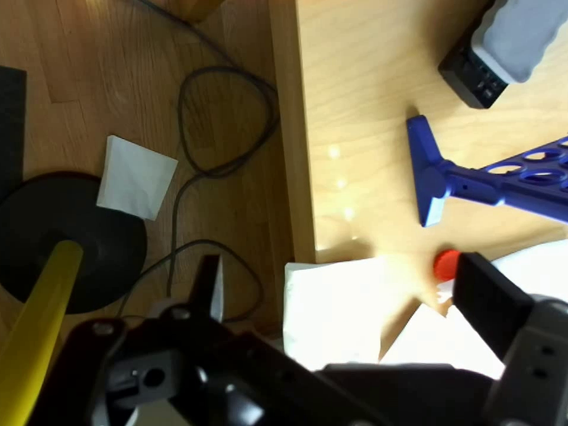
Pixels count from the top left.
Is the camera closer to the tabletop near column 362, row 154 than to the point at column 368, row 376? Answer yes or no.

No.

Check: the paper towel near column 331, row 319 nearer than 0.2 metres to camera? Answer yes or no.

No.

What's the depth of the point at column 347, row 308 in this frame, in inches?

Around 15.5 inches.

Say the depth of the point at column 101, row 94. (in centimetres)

Around 91.5 centimetres.

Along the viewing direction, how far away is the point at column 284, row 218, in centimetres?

Around 111.4 centimetres.

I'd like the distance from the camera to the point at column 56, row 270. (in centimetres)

Around 79.3 centimetres.

